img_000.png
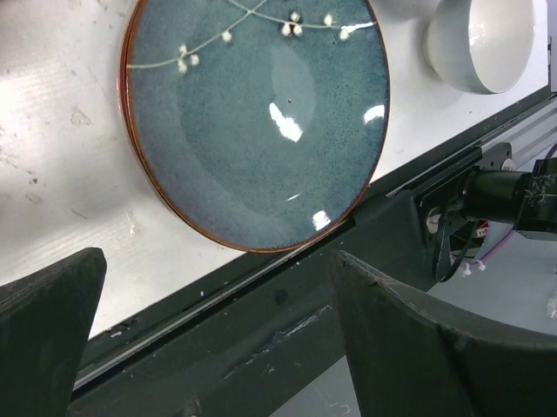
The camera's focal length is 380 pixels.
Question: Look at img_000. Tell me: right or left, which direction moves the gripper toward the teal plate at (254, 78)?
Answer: right

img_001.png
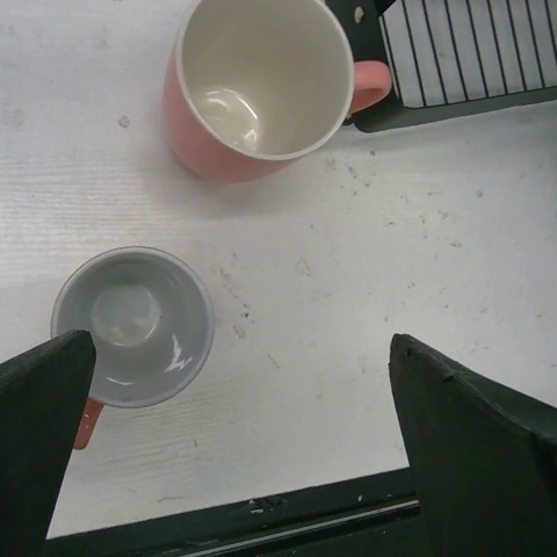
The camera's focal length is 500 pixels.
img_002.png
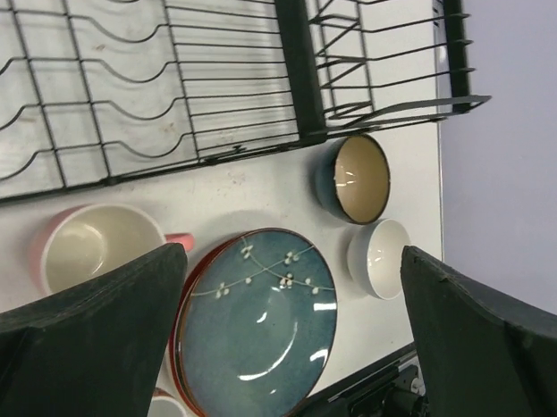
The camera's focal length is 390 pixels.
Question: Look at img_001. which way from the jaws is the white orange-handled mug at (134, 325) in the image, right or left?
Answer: left

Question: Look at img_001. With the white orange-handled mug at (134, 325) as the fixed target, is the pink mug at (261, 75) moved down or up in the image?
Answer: down

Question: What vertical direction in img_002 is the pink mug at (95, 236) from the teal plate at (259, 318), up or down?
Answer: up

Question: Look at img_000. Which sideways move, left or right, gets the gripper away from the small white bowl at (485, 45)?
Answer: left

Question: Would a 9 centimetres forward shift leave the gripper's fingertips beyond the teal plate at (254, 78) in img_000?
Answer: nope

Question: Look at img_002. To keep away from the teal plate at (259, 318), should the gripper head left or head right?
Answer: right

